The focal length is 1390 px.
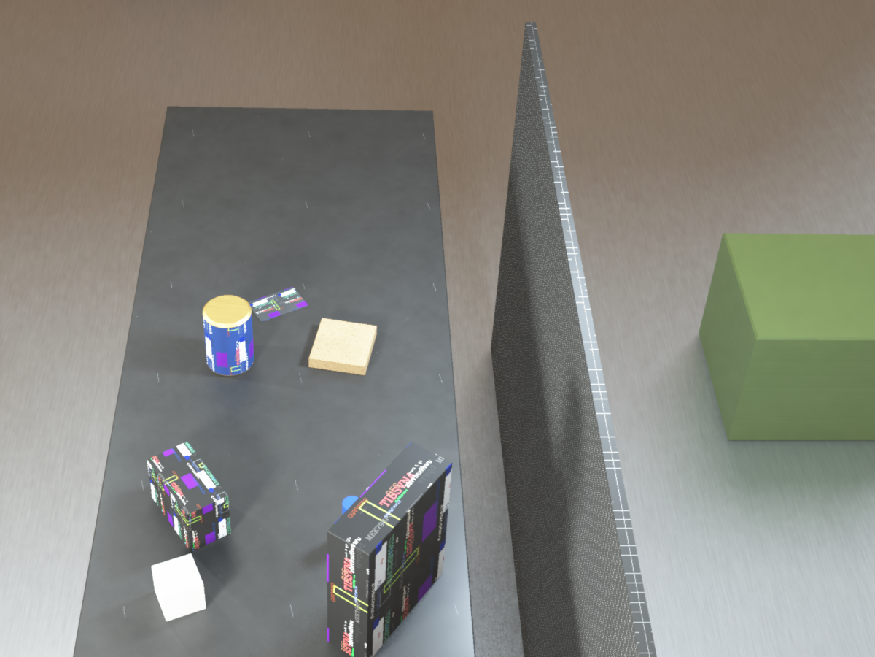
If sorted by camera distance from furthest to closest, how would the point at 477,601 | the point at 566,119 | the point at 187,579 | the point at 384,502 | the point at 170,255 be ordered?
the point at 566,119
the point at 477,601
the point at 170,255
the point at 187,579
the point at 384,502

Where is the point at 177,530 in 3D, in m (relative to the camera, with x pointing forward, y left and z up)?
(1.931, 0.362, -0.281)

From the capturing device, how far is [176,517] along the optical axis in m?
1.909

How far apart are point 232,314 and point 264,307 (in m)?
0.181

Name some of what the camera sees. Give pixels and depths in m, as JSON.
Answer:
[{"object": "box", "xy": [387, 550], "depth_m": 1.689}, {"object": "block", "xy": [179, 587], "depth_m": 1.806}]

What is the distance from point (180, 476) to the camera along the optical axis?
1.909 metres

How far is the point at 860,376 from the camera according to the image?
2.910 meters

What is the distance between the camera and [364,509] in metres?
1.694

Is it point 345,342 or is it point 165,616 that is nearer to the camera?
point 165,616

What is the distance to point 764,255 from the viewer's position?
302.0 cm

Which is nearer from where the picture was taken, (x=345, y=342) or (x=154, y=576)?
(x=154, y=576)

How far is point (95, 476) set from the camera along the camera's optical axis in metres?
2.864

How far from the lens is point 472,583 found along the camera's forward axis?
2713 millimetres

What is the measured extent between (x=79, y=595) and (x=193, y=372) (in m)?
0.712

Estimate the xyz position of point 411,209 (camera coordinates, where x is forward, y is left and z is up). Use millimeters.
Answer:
(2507, 47, 215)

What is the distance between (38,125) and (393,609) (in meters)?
2.401

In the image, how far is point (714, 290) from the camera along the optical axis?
3138 mm

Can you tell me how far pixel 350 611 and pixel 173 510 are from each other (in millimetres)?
320
